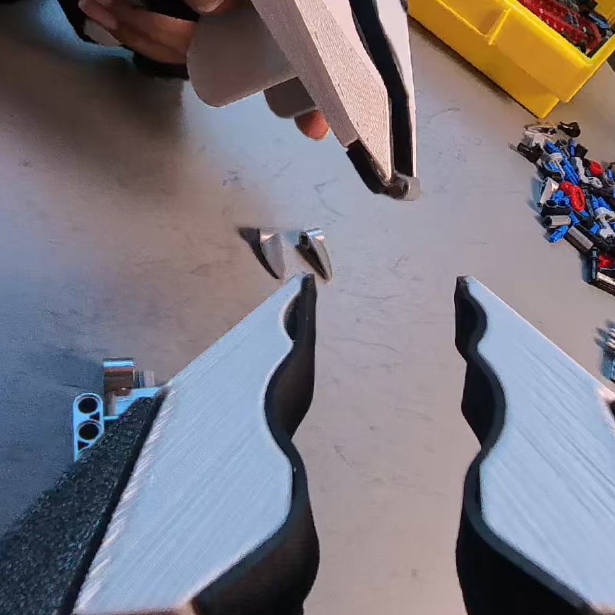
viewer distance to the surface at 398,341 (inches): 8.7
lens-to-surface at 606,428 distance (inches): 3.2
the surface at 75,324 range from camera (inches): 7.4
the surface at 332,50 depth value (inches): 6.0
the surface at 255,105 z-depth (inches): 11.0
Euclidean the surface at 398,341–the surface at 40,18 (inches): 8.2
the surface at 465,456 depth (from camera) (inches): 7.8
